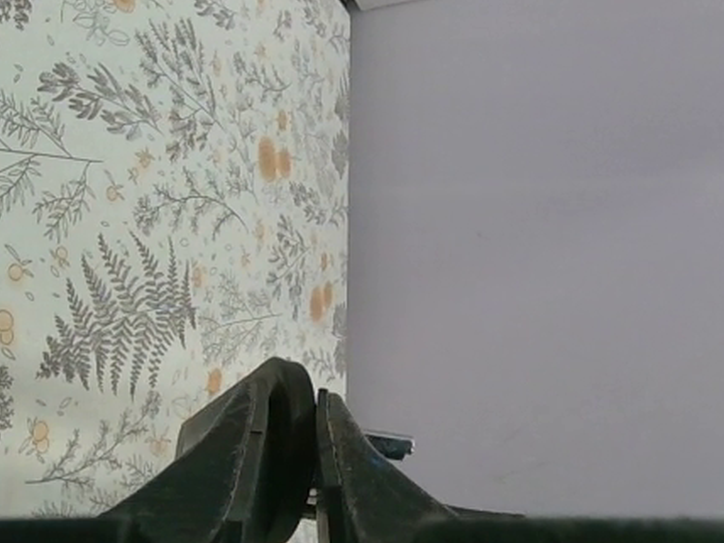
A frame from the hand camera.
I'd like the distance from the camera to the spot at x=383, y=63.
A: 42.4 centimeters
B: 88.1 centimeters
B: 88.1 centimeters
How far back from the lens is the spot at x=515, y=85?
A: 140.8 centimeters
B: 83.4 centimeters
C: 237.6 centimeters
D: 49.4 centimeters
B: 83.4 centimeters
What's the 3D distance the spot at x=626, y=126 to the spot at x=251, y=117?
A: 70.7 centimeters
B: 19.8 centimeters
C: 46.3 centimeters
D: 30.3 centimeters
C: 46.3 centimeters
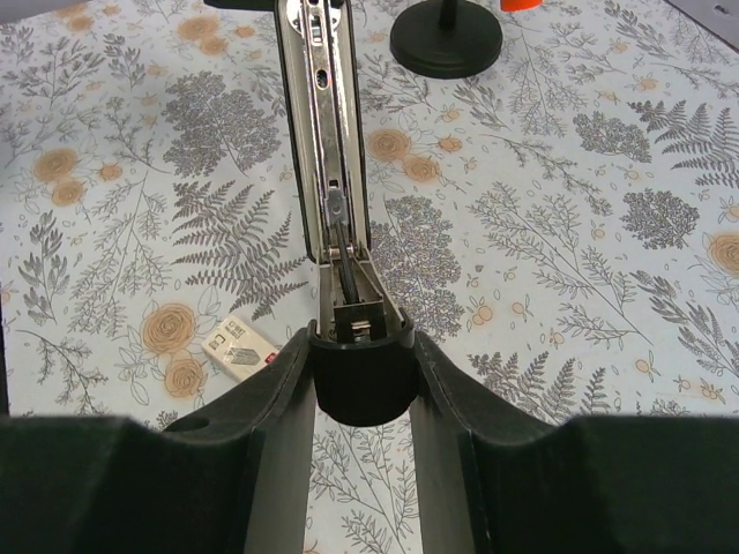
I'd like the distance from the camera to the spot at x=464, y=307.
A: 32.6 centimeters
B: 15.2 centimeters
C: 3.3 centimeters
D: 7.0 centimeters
A: 32.6 centimeters
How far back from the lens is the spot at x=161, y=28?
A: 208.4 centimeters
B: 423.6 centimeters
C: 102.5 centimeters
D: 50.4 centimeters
D: 50.4 centimeters
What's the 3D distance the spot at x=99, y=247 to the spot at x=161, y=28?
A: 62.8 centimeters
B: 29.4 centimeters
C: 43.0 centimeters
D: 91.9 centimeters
B: 29.4 centimeters
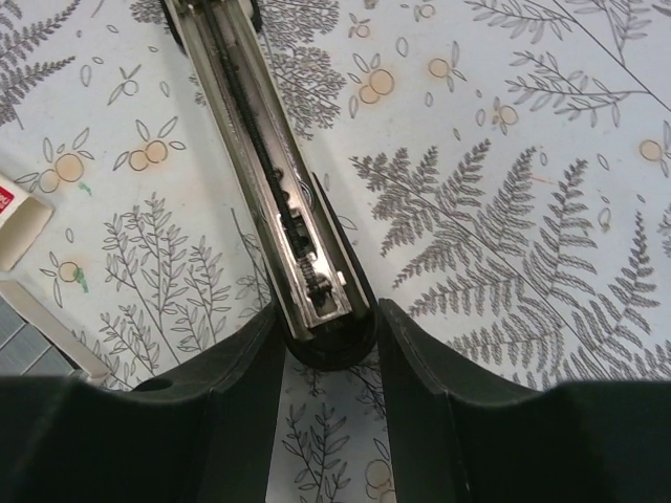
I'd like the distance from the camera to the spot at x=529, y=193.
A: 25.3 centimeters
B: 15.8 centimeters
B: 15.8 centimeters
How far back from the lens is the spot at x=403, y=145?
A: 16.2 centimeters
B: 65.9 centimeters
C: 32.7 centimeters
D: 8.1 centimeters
A: 16.2 centimeters
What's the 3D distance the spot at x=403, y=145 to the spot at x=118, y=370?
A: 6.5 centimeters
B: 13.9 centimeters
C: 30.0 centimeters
B: 13.9 centimeters
